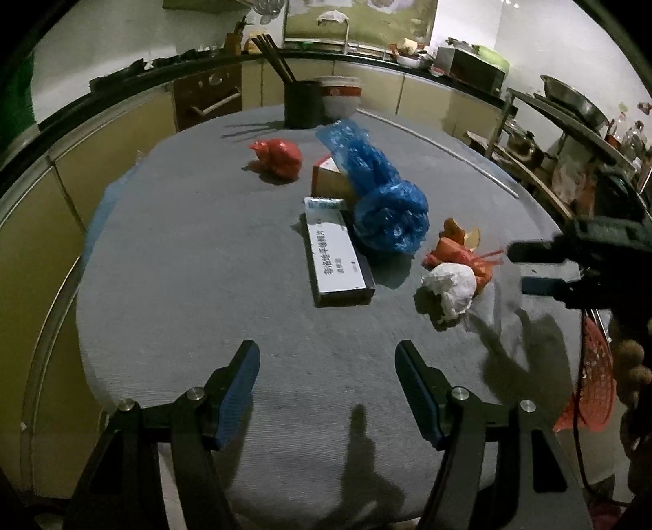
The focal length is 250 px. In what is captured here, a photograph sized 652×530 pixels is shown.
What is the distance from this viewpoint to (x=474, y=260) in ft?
0.694

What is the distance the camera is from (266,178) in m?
0.307

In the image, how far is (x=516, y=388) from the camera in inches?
6.29

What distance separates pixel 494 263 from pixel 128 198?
484 millimetres

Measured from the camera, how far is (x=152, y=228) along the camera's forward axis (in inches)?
9.14

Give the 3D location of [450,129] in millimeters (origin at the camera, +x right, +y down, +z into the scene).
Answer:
(838, -998, 1293)

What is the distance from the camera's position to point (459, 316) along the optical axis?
0.666 feet

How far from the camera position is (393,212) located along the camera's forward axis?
19.4 centimetres

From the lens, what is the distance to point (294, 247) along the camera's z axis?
234 mm

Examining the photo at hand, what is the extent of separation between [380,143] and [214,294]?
16.56 inches

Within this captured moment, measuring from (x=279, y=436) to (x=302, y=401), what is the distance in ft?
0.093

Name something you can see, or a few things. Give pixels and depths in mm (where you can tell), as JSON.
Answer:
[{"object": "blue plastic bag", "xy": [379, 196], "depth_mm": 194}, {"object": "red mesh bag", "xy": [591, 383]}, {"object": "white paper wad", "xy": [450, 290], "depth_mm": 186}, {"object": "grey round table", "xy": [204, 285], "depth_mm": 196}, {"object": "dark chopstick holder", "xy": [304, 104], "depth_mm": 412}, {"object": "small cardboard box", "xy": [328, 179], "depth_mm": 262}]

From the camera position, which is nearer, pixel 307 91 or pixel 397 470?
pixel 397 470

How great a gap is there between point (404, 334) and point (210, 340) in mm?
150

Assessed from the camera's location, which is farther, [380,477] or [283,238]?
[283,238]

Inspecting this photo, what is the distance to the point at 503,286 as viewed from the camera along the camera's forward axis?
0.233m

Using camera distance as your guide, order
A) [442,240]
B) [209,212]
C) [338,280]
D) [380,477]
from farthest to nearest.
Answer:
[209,212] → [442,240] → [338,280] → [380,477]

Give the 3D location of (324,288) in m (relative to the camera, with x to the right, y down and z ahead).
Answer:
(-0.001, 0.007, 0.192)
